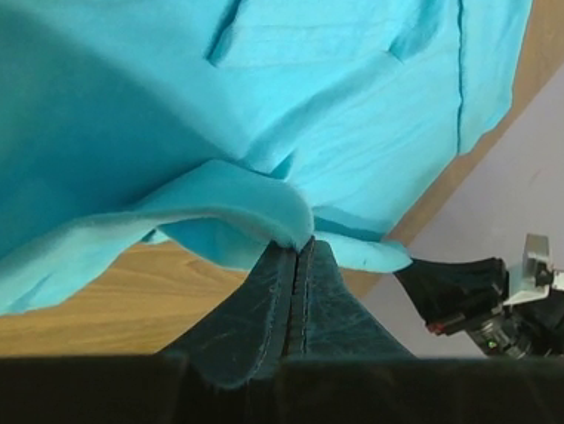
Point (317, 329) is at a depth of 8.7 centimetres.
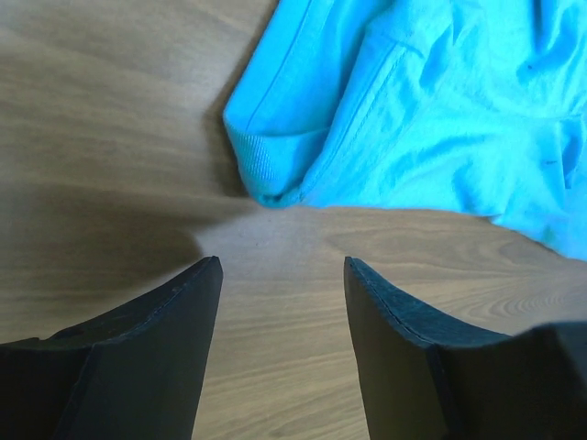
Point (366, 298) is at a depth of 9.9 centimetres.
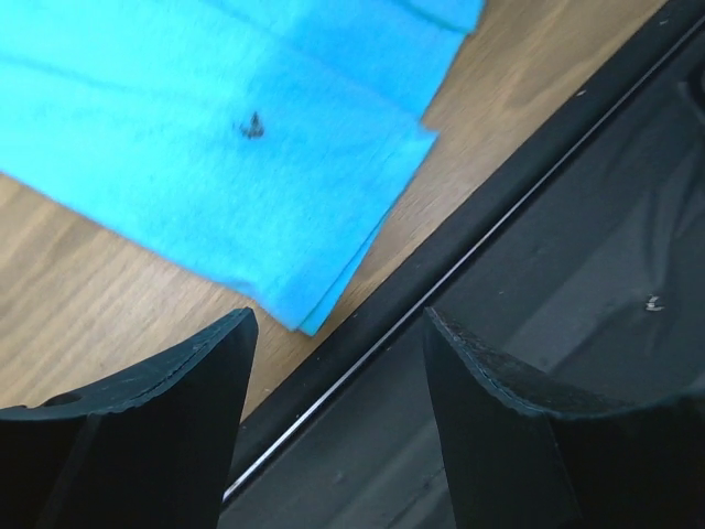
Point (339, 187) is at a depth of 18.6 centimetres.
